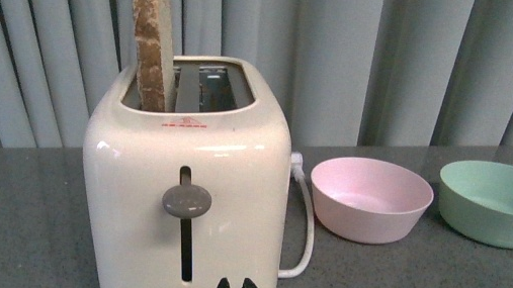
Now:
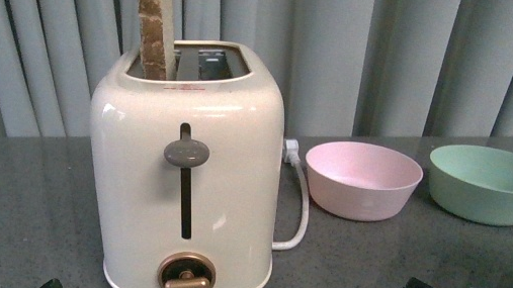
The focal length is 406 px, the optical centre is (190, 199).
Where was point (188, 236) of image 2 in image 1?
[189, 279]
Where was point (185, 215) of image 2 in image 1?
[186, 258]
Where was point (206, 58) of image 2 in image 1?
[208, 74]
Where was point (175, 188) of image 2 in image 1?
[174, 232]
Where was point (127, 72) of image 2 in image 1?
[123, 99]
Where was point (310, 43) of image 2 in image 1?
[314, 51]
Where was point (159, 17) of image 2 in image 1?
[157, 40]
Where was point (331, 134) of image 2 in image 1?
[336, 144]
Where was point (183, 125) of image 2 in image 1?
[183, 168]
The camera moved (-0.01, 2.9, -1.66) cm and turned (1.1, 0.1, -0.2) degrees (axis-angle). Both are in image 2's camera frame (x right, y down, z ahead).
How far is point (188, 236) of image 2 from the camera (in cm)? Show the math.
Match in image 1: (189, 279)
Lens distortion: small
Without the rotation = (189, 279) rotated by (-1.1, -0.1, 0.2) degrees = (188, 287)
Shift in y = 287 - 236 = 51 px
Pixels from centre = 287 - 199 = 88 px
Depth = (focal length * move down - pixels from centre * move ahead) / shift = (406 * 2.9 - 88 * (-1.66)) / 51 = (1177.4 - (-146.08)) / 51 = 1323.48 / 51 = 26.0 cm
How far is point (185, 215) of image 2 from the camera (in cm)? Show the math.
Match in image 1: (186, 258)
Lens distortion: small
Without the rotation = (186, 258) rotated by (-1.1, -0.1, 0.2) degrees = (185, 266)
Shift in y = 266 - 215 = 51 px
Pixels from centre = 266 - 199 = 67 px
Depth = (focal length * move down - pixels from centre * move ahead) / shift = (406 * 2.9 - 67 * (-1.66)) / 51 = (1177.4 - (-111.22)) / 51 = 1288.62 / 51 = 25.3 cm
